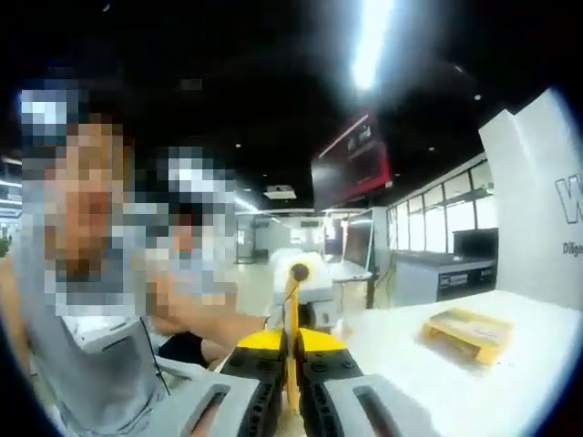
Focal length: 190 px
Operator: How far away from the viewer does the spot at (441, 239) sit?
Robot: 10.9 feet.
Operator: Is it the case that the spot at (298, 335) lies farther from the camera than the spot at (418, 241)?
Robot: No.
Operator: Which is nearest the camera out of the spot at (308, 128) and the spot at (301, 213)?
Robot: The spot at (308, 128).
